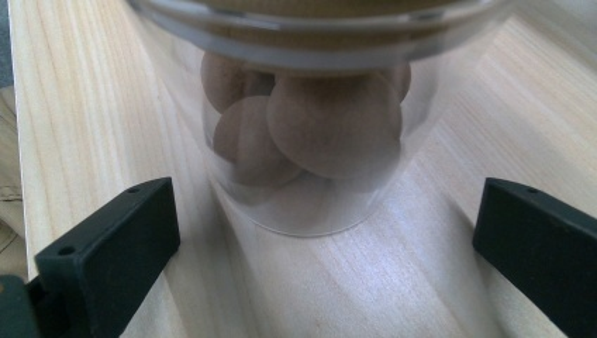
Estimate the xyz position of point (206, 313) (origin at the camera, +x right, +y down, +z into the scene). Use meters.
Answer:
(-0.034, 0.053, 0.112)

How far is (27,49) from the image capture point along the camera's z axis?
0.583 feet

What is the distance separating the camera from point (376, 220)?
0.128 meters

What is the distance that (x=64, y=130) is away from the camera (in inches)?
5.93

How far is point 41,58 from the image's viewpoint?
0.571 feet

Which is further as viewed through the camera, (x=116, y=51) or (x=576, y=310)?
(x=116, y=51)

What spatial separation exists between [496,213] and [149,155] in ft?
0.456

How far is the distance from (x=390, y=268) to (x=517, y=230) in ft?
0.165

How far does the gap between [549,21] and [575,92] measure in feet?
0.192

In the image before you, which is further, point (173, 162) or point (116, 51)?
point (116, 51)

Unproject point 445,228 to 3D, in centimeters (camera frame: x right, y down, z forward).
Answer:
(6.1, 2.5, 12.6)

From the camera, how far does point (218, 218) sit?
12.9 centimetres

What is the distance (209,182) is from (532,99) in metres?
0.169

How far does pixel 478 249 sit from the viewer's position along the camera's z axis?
10.9 centimetres

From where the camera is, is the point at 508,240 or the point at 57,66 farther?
the point at 57,66

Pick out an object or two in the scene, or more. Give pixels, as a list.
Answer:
- jar (310,133)

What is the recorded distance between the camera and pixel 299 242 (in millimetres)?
124

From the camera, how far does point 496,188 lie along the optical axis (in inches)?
3.36
